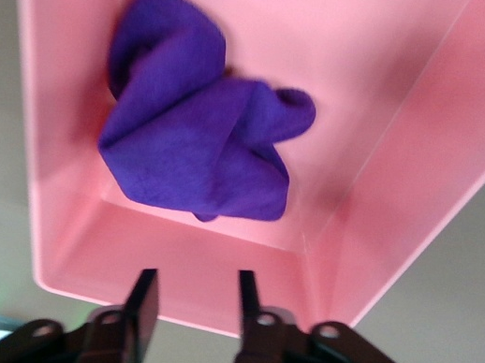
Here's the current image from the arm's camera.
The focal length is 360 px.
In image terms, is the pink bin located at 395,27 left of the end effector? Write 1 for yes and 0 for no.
0
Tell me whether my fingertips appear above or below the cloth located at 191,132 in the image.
Below.
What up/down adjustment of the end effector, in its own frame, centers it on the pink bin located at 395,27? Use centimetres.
Up: 13.8 cm.
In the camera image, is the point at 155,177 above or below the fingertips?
Above.
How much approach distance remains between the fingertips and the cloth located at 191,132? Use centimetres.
Roughly 8.2 cm.
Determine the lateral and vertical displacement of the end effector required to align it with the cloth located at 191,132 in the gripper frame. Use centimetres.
Left: 1.0 cm, then up: 6.9 cm.
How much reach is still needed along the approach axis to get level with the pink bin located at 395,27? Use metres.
Roughly 0.093 m.
